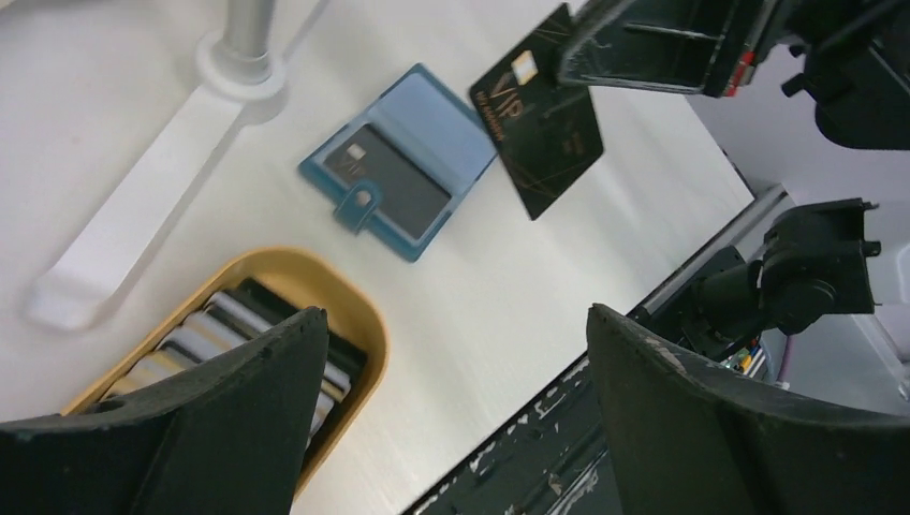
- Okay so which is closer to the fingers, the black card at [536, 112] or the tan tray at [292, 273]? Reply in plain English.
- Should be the black card.
